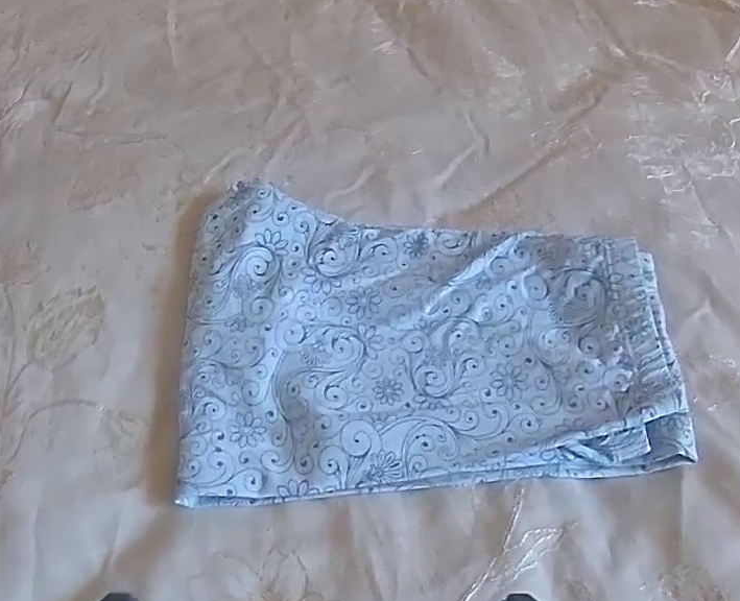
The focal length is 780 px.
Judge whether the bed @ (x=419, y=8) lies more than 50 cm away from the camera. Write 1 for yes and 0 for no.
1
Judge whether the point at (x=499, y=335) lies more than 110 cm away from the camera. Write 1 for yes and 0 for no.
0
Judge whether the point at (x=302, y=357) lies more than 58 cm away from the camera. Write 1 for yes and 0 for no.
0
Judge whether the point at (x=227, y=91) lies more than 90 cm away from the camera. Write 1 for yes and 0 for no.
0
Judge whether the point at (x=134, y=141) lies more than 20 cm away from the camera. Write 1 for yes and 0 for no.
1
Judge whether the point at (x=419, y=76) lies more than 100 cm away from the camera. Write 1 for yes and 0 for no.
0
